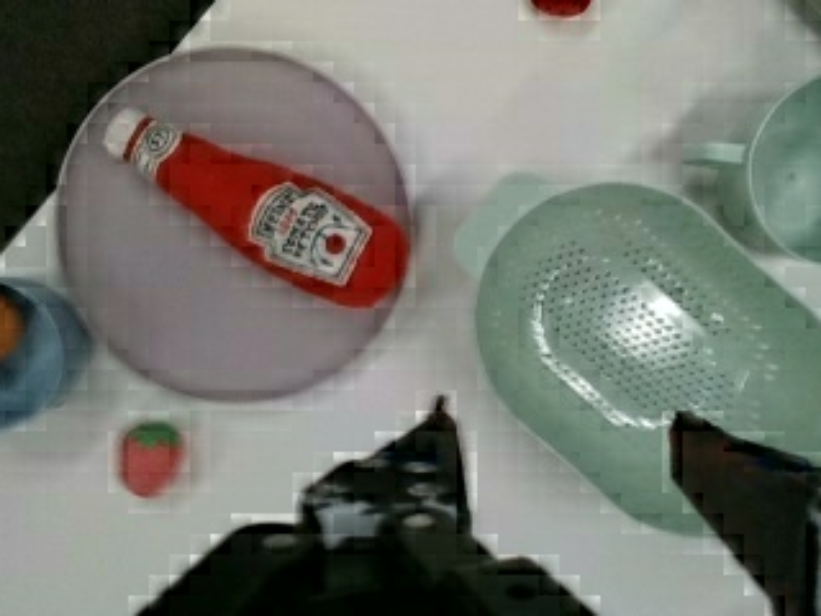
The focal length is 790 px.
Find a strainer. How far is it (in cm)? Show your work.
Pixel: (642, 327)
Edges: (550, 443), (732, 244)
Size in the image = sqrt((732 - 550)^2 + (443 - 244)^2) = 270 px
Physical size: about 17.2 cm
Distance = focal length * physical size / size in the image = 790 * 17.2 / 270 = 50.3 cm
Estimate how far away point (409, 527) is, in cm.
10.7
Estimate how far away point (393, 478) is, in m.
0.125
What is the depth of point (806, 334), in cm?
50.1
